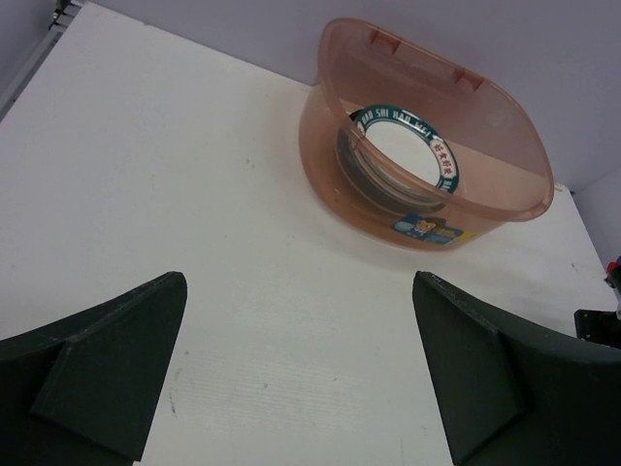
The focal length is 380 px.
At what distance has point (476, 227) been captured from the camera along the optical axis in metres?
0.524

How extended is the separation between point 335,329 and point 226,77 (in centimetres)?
44.6

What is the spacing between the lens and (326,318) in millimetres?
475

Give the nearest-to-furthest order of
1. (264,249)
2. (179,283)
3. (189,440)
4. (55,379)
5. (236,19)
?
(55,379), (179,283), (189,440), (264,249), (236,19)

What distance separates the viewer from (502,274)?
652 millimetres

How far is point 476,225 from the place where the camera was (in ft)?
1.693

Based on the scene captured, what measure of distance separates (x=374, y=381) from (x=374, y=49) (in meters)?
0.519

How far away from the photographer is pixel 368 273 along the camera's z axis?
539 millimetres

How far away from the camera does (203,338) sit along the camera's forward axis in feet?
1.332

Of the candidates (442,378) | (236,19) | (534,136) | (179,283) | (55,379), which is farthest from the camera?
(534,136)

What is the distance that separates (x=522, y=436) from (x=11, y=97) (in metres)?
0.605

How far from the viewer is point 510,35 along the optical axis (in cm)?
62.2

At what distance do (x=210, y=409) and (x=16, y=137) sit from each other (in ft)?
1.249

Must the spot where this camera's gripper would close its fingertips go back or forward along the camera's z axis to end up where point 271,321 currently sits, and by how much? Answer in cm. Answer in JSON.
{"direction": "forward", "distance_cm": 29.6}

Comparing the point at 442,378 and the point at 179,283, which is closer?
the point at 442,378

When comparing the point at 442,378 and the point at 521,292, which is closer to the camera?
the point at 442,378

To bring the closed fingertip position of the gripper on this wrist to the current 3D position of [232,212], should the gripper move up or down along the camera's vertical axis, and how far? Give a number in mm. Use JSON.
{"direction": "up", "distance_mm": 51}

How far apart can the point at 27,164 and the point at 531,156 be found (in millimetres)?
749

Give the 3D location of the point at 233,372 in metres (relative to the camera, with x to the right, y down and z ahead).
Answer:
(-0.085, 0.142, 0.401)

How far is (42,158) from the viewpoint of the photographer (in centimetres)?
43.5

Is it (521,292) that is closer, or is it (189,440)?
(189,440)

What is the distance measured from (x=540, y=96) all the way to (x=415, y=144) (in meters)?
0.283

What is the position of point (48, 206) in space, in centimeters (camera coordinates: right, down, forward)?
(-29.0, -3.5, 41.0)

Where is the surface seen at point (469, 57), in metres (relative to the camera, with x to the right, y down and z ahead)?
(0.273, -0.315, 0.656)

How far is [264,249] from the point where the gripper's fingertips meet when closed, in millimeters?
346

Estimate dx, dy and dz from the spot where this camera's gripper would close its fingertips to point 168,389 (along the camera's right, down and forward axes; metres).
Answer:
(-0.136, 0.132, 0.219)

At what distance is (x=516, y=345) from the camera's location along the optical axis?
76mm
